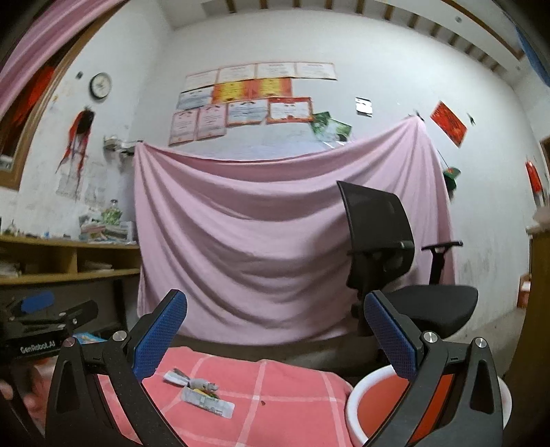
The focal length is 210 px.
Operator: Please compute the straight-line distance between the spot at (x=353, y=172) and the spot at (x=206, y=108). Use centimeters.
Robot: Roughly 101.1cm
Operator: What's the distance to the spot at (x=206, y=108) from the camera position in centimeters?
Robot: Roughly 119.2cm
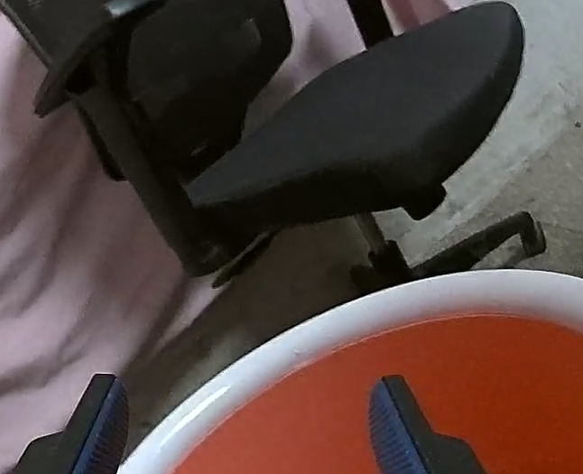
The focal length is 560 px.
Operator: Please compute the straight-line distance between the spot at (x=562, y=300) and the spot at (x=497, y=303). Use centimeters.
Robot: Roughly 3.8cm
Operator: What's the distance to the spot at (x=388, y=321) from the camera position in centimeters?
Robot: Roughly 30.0cm
